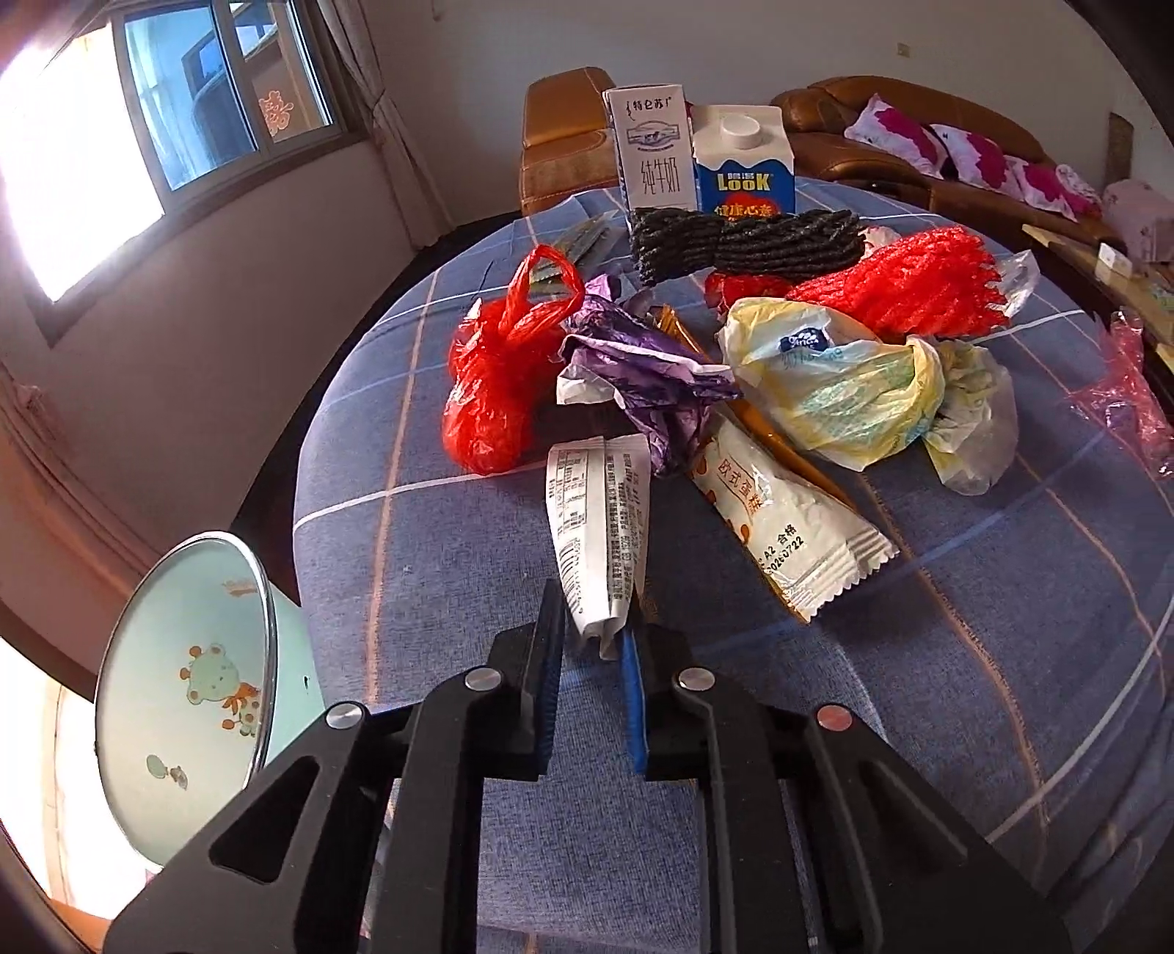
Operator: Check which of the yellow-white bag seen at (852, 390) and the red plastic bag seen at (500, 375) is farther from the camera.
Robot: the red plastic bag
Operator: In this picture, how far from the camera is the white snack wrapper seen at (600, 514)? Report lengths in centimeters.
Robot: 12.4 centimeters
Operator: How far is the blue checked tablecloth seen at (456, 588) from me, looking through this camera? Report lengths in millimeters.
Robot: 142 millimeters
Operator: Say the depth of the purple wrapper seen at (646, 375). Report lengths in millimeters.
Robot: 140 millimeters
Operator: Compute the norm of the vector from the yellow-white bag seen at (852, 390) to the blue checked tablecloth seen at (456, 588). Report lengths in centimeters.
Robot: 15.0 centimeters
